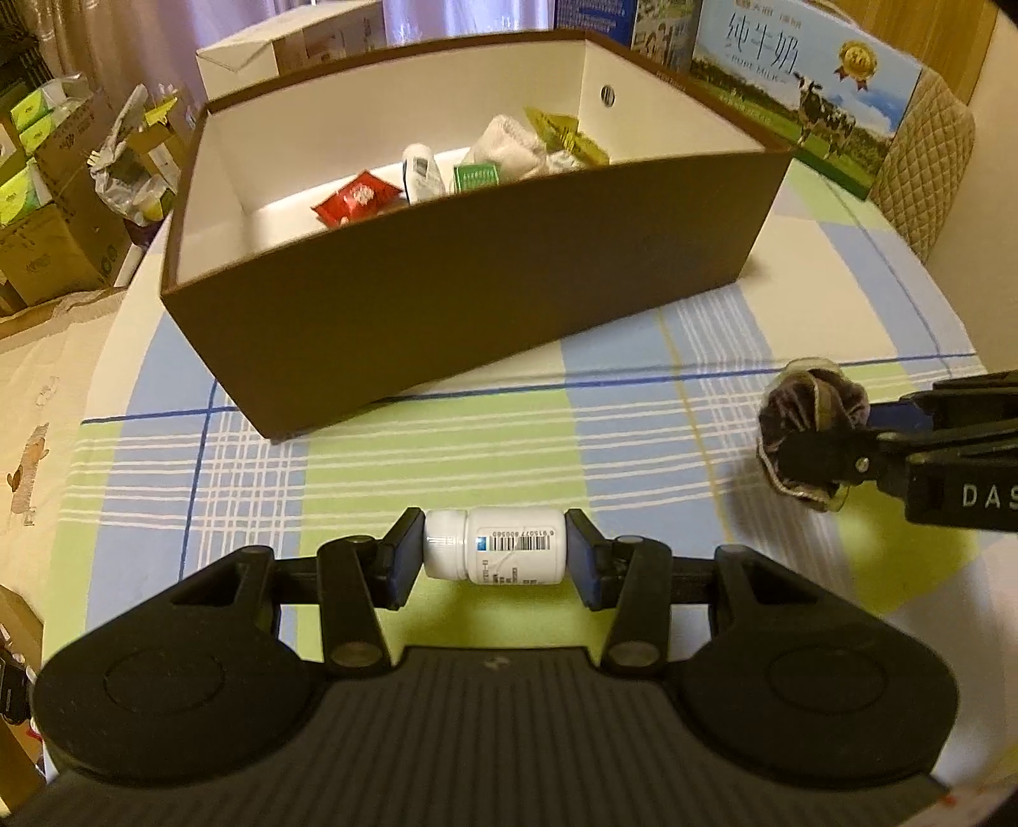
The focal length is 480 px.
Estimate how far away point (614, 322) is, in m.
0.289
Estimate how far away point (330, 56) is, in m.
0.376
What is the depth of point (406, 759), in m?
0.041
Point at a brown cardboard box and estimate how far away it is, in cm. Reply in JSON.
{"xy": [312, 322], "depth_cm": 18.8}
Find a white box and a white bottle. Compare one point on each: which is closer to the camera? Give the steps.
White box: at (305, 35), depth ≈ 33.0 cm
White bottle: at (489, 546), depth ≈ 14.1 cm
Comparison: 14.1 < 33.0
Answer: white bottle
